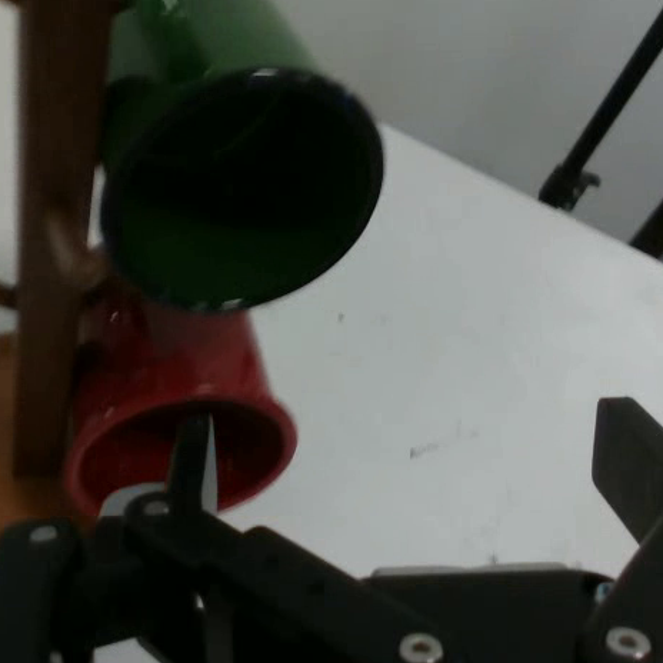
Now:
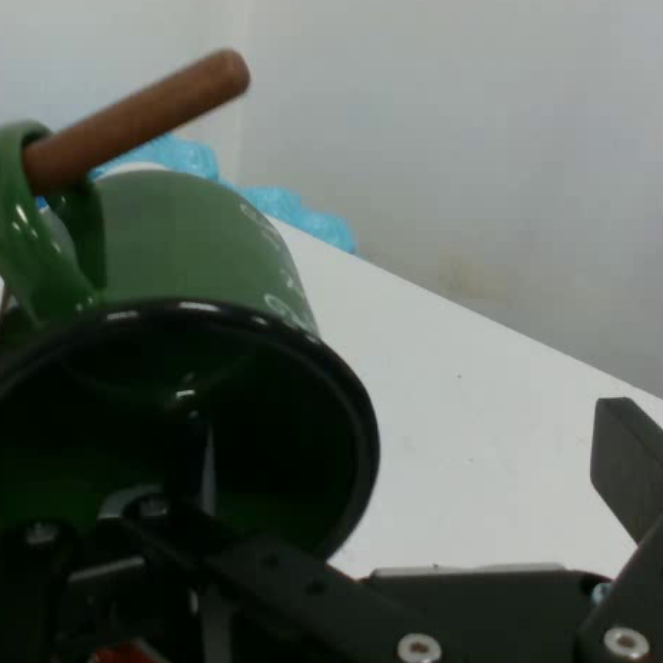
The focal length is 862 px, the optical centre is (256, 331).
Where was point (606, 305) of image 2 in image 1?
[453, 122]
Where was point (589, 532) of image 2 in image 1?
[452, 300]
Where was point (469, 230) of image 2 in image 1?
[337, 48]
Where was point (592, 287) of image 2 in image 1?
[442, 105]
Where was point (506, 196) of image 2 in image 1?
[373, 15]
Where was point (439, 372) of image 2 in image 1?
hidden
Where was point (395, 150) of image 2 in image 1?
out of view
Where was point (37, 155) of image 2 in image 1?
out of view
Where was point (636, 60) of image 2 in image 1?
out of view
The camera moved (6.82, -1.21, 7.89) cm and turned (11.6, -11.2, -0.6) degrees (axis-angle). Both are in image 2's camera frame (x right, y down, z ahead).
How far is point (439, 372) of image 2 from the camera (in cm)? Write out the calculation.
Match in image 1: hidden, so can't triangulate
Estimated depth ≈ 56.6 cm
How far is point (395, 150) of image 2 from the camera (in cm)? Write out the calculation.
Match in image 1: out of view, so can't triangulate
Estimated depth ≈ 95.8 cm
